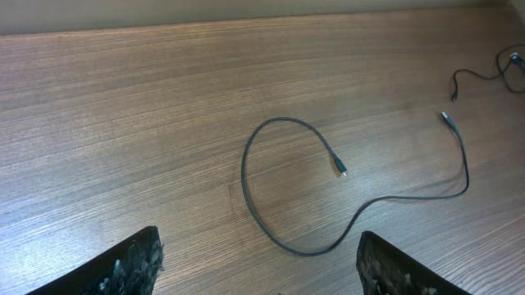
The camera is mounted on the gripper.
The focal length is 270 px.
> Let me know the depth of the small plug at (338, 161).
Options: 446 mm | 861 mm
446 mm
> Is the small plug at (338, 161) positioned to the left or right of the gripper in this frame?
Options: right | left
right
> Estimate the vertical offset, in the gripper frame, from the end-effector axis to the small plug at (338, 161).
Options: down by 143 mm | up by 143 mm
down by 143 mm
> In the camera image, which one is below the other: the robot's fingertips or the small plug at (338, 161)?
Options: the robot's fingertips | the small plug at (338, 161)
the robot's fingertips
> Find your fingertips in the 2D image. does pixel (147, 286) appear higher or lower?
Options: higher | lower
lower
